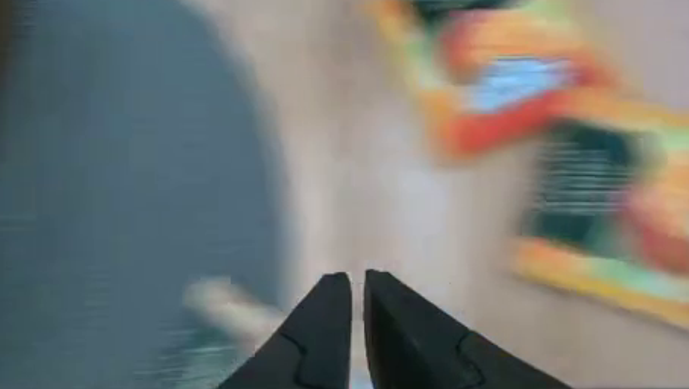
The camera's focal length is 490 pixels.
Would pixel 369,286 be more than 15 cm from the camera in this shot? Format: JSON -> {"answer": false}
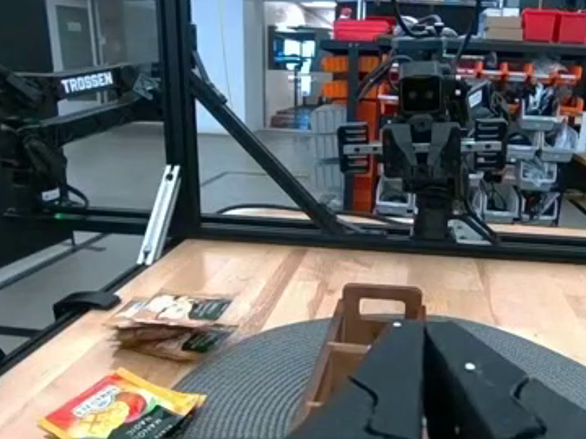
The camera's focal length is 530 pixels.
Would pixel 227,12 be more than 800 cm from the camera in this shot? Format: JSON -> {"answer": false}
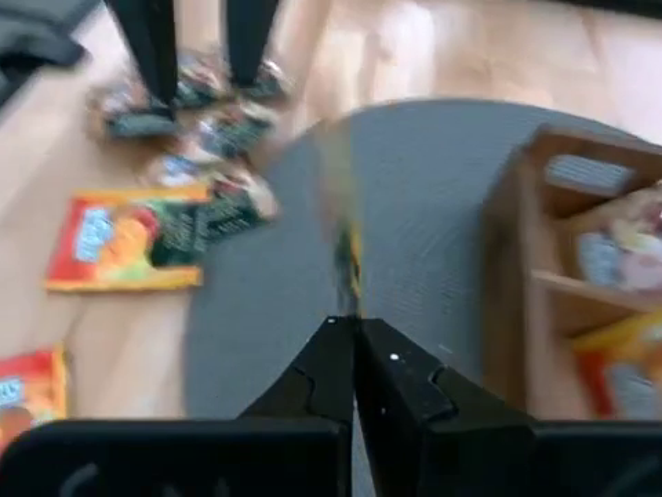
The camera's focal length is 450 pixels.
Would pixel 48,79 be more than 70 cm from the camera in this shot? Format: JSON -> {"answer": false}
